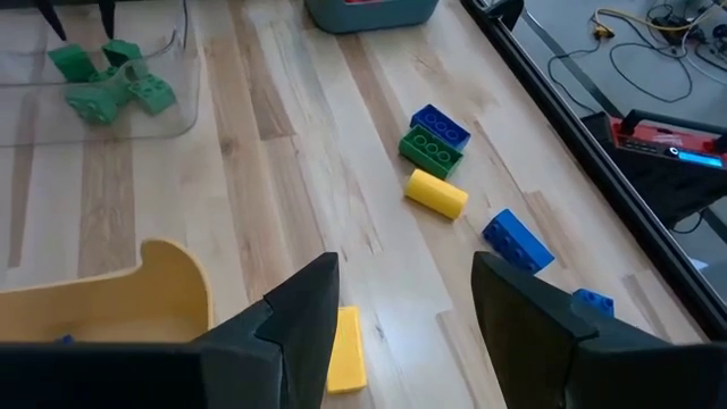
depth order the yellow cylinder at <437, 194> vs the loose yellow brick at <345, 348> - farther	the yellow cylinder
